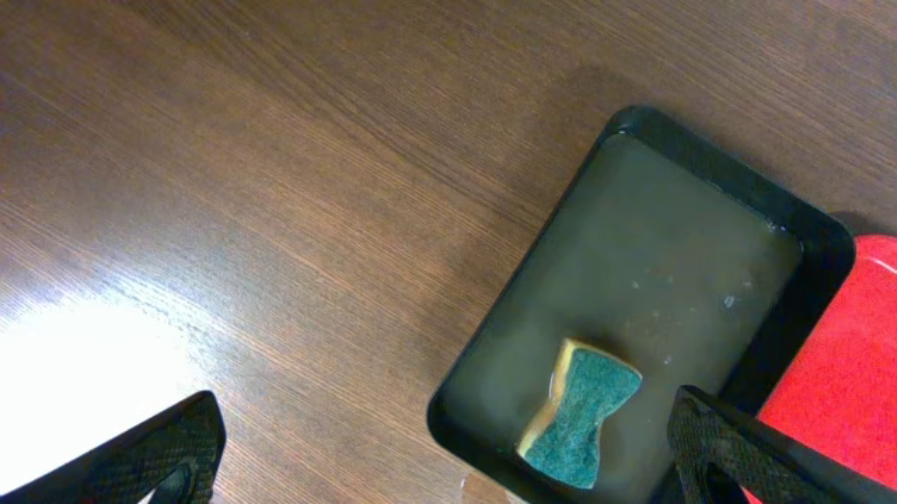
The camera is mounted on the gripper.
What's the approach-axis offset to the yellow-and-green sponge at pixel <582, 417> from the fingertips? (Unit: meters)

0.159 meters.

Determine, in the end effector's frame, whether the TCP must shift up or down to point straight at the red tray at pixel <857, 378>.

Down.

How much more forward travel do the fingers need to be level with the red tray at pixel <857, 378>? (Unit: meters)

0.187 meters.

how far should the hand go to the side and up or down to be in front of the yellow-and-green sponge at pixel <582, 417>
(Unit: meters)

Right: 0.091 meters, down: 0.166 meters.

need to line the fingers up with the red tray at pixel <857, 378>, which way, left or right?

Right.

